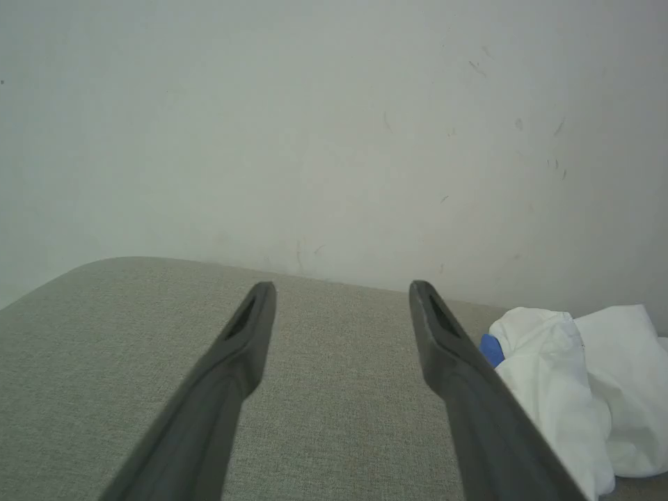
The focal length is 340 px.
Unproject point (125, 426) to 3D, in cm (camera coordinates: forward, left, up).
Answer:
(24.6, 14.6, -12.3)

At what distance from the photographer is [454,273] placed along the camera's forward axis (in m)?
0.609

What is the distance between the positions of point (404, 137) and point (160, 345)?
1.402 feet

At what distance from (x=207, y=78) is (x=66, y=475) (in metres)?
0.508

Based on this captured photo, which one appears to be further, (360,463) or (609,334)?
(609,334)

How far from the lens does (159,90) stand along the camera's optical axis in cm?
53.7

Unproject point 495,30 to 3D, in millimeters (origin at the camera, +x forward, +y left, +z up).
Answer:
(452, -226, 310)

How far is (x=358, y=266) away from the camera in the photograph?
0.625 meters

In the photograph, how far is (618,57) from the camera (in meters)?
0.444

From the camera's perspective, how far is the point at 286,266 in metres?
0.640

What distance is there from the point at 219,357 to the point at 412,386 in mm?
260

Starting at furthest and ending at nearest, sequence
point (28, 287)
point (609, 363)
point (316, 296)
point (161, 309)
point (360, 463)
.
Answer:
point (28, 287) > point (316, 296) > point (161, 309) > point (609, 363) > point (360, 463)

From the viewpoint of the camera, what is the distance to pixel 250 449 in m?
0.237

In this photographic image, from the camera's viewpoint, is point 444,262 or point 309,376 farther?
point 444,262

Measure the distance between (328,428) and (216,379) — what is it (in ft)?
0.700

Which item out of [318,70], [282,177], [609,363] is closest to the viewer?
[609,363]

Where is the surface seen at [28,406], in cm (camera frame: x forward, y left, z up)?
(25.5, 22.4, -11.5)

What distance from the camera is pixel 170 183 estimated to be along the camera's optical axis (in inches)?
23.56

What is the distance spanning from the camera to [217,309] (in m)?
0.387

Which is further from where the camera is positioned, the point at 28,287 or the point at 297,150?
the point at 28,287

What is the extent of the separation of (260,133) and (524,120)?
0.409 metres

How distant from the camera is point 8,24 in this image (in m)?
0.517

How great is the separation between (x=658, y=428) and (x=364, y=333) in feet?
0.823
